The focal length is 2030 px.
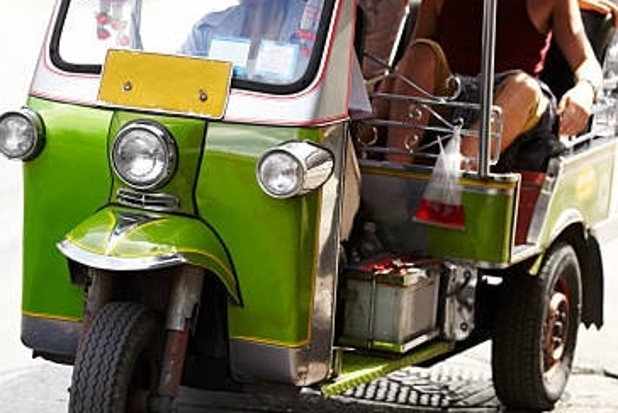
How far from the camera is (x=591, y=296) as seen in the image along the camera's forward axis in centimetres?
805

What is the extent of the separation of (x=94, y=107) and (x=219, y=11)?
0.53 metres

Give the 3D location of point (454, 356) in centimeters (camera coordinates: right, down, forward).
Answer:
(56, 57, 780)

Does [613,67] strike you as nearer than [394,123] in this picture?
No

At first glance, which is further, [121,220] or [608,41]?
[608,41]

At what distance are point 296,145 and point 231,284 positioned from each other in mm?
489

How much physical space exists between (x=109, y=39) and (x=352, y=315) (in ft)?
3.95

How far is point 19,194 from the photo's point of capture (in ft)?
38.1

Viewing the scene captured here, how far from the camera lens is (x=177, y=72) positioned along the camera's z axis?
21.0 ft

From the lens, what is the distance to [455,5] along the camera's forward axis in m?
7.83

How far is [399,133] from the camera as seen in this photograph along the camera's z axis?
7.21 meters

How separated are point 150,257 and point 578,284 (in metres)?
2.36

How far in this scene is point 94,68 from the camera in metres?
6.52

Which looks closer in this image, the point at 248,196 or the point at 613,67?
the point at 248,196

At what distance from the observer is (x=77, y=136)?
641 cm

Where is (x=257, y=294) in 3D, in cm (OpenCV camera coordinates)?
(-16, 27, 625)

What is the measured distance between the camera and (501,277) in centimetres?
747

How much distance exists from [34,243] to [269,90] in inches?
36.6

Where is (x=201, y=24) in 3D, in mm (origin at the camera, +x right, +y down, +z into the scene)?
(-350, -590, 6581)

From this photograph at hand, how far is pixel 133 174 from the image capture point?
6.23 meters

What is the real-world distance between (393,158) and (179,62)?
1.09 m
